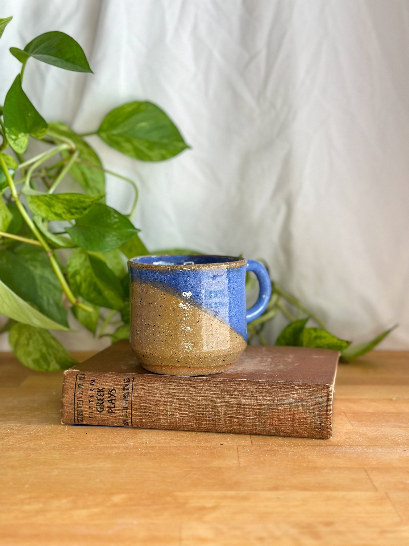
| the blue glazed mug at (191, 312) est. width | 11.5 cm. |
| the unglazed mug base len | 6.8 cm. |
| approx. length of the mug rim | 9.2 cm. |
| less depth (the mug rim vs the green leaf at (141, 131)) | The mug rim. |
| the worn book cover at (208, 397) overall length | 20.7 cm. |
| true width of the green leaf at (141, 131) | 5.6 cm. |
